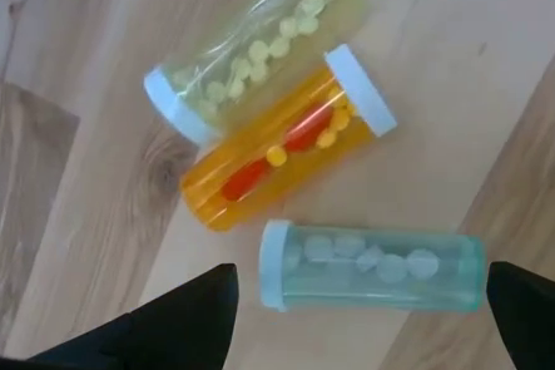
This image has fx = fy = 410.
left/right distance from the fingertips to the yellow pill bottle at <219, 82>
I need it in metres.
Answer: Left: 0.040 metres
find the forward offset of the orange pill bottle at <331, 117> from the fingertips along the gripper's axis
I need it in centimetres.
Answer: 2.5 centimetres
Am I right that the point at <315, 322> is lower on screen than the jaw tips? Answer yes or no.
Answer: Yes
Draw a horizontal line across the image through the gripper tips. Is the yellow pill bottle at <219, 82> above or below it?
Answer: Above
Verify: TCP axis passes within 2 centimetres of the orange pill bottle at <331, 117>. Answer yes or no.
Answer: No
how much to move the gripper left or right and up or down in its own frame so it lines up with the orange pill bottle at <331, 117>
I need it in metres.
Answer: Left: 0.010 metres, up: 0.040 metres
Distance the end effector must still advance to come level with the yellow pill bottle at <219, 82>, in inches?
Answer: 0.7 inches
